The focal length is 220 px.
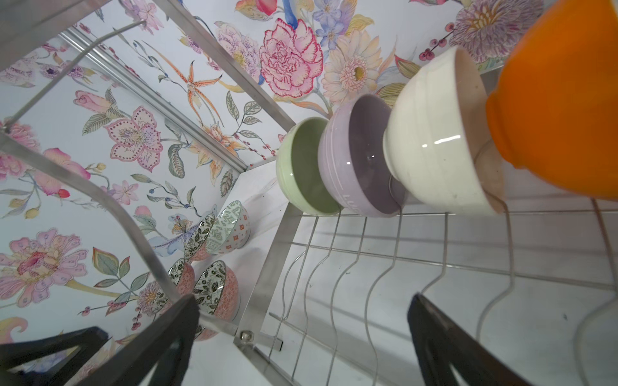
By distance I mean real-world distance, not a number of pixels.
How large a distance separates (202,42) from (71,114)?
0.545 meters

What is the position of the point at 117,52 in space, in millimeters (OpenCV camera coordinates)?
(-490, -324, 574)

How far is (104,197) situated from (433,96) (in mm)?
257

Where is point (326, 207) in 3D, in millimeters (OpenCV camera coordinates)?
(29, 27, 253)

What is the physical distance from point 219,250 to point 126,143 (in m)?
0.447

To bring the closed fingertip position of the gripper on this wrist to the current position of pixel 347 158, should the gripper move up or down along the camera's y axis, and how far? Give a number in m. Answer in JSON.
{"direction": "up", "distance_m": 0.069}

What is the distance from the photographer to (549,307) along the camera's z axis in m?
0.144

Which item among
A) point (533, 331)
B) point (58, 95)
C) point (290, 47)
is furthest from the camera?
point (58, 95)

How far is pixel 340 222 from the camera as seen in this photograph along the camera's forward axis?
0.314m

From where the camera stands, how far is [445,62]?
0.132 metres

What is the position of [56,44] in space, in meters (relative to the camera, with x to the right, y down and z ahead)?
(-0.619, -0.327, 0.543)

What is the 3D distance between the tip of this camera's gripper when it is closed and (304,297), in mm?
208

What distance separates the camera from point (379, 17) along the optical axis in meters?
0.321

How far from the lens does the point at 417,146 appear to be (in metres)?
0.139

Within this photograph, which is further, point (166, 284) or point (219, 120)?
point (219, 120)

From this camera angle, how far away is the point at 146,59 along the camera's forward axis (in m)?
0.557

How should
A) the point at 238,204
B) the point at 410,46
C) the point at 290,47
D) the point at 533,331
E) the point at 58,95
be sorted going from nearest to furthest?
the point at 533,331, the point at 410,46, the point at 290,47, the point at 238,204, the point at 58,95

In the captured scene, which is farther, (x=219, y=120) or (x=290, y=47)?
(x=219, y=120)

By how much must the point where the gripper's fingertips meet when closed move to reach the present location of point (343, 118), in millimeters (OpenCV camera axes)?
(37, -102, 90)

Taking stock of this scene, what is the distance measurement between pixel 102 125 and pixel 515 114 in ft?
2.676

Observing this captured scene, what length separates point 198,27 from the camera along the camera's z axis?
0.834ft

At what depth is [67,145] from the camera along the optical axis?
1.763 feet

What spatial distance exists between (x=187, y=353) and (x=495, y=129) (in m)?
0.199

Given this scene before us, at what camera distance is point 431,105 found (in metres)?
0.129

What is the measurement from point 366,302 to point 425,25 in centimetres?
35.5

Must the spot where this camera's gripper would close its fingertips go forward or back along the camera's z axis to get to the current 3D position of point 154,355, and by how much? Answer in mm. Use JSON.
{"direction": "back", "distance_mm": 26}

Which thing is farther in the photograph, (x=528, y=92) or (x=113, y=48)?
(x=113, y=48)
